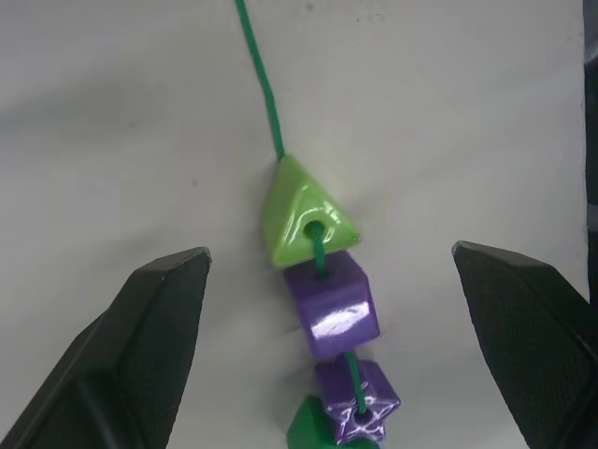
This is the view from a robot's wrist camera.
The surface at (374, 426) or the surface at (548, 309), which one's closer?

surface at (548, 309)

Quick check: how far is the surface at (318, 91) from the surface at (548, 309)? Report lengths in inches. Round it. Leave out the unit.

4

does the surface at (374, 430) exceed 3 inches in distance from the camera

yes

